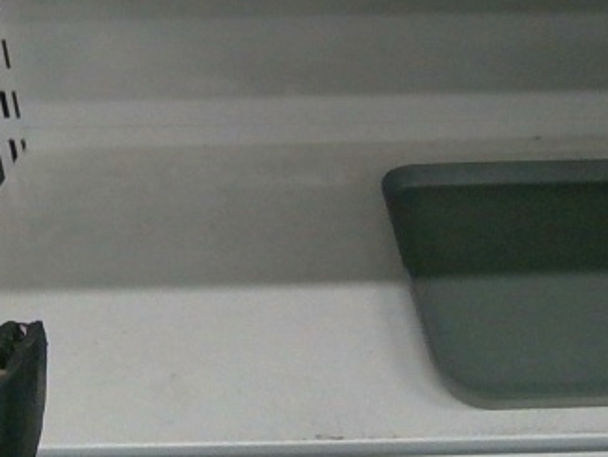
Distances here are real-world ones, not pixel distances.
I'd like to know the distance between point <275, 250> and point <116, 107>. Answer: Roughly 8.7 inches.
Point <340, 444> — depth? Answer: Roughly 16.1 inches.
Checking: how far is point <116, 107> from my camera right now? Answer: Roughly 25.9 inches.
Would you say point <275, 250> is behind point <297, 90>, depth-wise, from the camera's view? Yes or no? Answer: No.
Does point <15, 55> lie beyond 30 inches of the camera? Yes or no? Answer: No.
Can you measure point <297, 90> to point <258, 228>? Answer: Roughly 5.8 inches.
